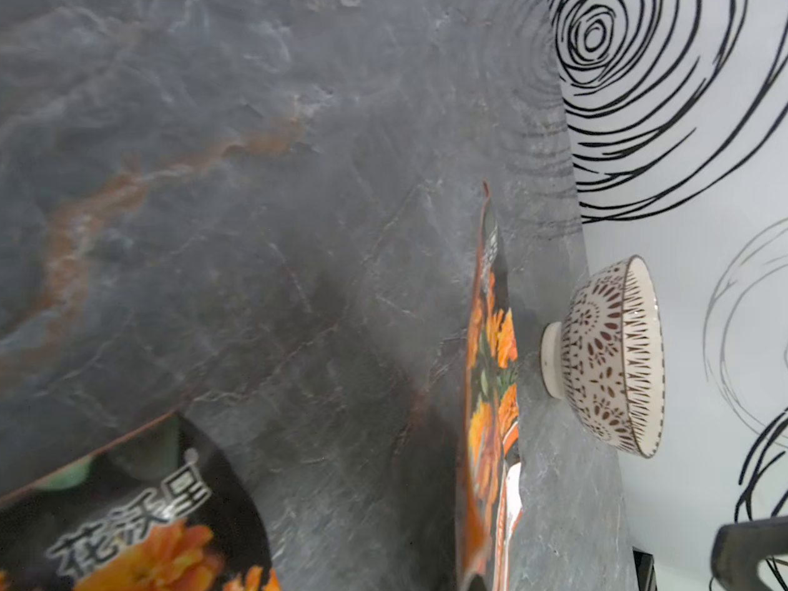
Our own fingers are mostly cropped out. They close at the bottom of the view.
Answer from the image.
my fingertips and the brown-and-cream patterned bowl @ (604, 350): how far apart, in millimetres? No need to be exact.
152 mm.

